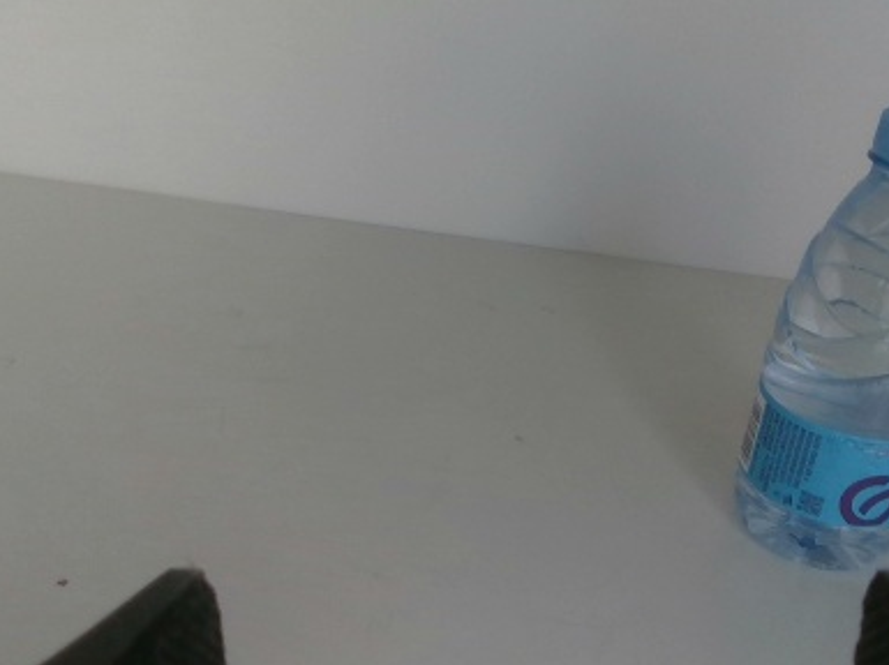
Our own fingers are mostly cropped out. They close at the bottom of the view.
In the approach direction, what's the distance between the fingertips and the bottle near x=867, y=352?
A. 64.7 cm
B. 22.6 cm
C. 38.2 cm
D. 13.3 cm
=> B
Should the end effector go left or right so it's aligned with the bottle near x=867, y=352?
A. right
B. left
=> A
